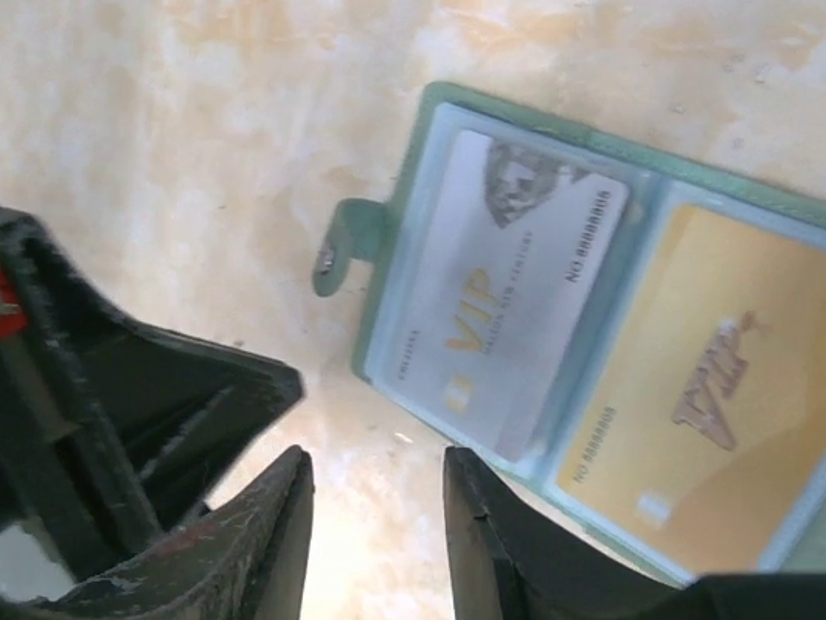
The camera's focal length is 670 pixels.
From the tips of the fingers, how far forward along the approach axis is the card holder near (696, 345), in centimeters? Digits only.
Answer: 3.5
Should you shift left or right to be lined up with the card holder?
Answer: right
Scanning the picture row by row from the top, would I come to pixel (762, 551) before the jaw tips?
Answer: no
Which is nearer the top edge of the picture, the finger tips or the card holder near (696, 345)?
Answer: the card holder near (696, 345)
